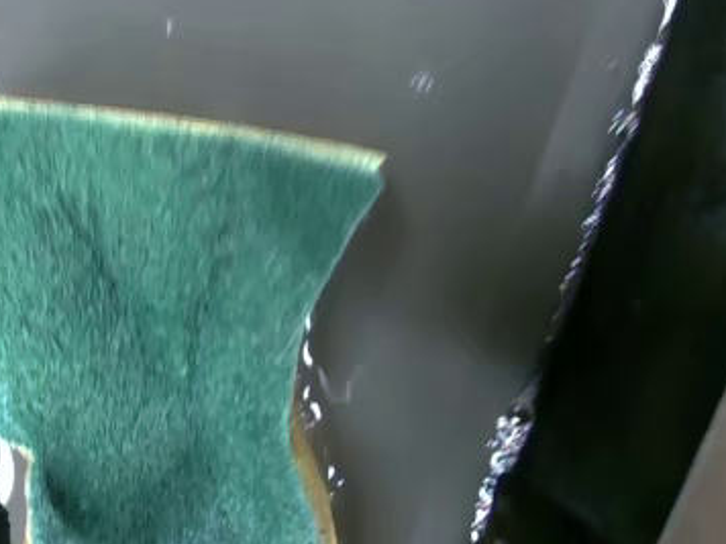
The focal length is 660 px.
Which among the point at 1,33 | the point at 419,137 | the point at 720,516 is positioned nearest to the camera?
the point at 1,33

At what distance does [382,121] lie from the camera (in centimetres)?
12.8

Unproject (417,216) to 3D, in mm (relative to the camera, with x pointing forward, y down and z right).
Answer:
(134, -11, 10)

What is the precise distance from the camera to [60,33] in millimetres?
110

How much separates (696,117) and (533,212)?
3.1 cm

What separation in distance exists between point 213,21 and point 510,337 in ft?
0.28

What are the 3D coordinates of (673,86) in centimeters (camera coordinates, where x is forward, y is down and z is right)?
(13.1, -3.4, 5.5)

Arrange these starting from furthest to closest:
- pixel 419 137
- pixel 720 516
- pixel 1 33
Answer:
1. pixel 720 516
2. pixel 419 137
3. pixel 1 33

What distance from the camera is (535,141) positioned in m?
0.14

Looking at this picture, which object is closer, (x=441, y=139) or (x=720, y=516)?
(x=441, y=139)

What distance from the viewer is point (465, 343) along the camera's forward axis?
0.14m

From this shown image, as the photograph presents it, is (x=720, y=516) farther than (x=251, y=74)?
Yes

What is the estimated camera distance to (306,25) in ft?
0.40

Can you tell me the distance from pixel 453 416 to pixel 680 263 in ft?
0.17

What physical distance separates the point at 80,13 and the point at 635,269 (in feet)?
0.36

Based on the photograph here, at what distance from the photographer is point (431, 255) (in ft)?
0.45

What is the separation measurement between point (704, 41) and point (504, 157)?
0.04 m

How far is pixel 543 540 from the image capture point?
8.1 cm

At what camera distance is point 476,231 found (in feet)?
0.45

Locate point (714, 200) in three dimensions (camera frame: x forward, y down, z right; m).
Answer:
(0.118, -0.012, 0.056)

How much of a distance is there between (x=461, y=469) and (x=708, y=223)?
0.224ft

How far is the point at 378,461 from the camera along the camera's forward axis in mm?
144
